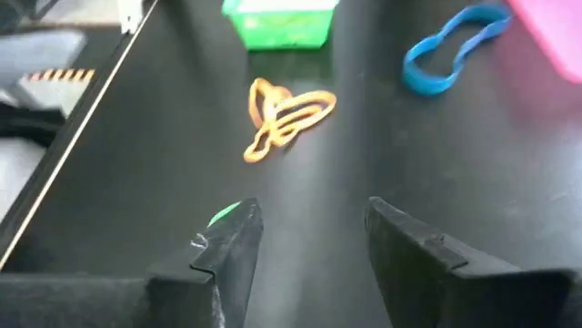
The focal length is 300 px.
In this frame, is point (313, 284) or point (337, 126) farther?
point (337, 126)

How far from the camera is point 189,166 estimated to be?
26.5 cm

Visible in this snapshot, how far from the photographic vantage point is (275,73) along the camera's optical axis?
32.0 centimetres

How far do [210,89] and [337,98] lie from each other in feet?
0.440

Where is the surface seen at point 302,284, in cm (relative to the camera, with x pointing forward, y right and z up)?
(20.7, 0.9, -8.6)

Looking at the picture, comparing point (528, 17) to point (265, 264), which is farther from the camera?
point (528, 17)

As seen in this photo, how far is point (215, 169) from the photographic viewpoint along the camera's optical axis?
26.2 centimetres

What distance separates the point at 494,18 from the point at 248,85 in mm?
285

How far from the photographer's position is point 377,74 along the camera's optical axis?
1.011ft

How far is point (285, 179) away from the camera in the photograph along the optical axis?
25.1 centimetres

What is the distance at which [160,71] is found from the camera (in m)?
0.337

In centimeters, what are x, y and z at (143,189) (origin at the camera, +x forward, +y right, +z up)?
(25.7, -12.7, -2.4)

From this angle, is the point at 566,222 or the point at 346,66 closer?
the point at 566,222

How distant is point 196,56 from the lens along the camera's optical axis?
1.131 ft

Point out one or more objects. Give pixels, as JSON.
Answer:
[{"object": "green band", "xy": [220, 214]}, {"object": "orange band", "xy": [284, 116]}, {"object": "blue band", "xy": [451, 59]}]

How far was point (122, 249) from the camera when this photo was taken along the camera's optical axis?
0.754 ft

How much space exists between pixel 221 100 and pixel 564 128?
1.038ft

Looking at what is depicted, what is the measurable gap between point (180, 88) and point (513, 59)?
1.151 ft
